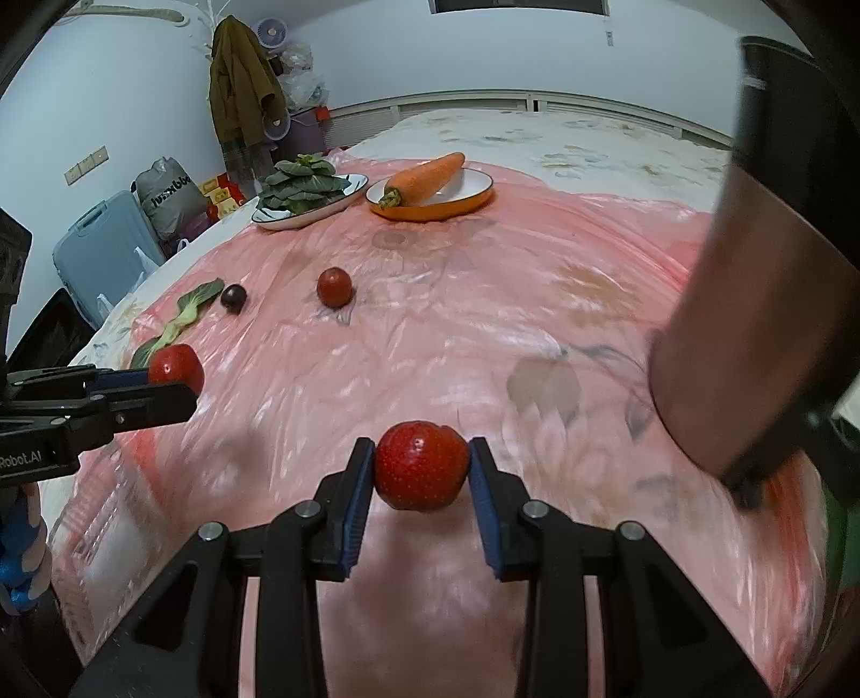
Compared to 2cm, is the small red fruit at (422, 459) wider? Return JSON.
Answer: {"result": true}
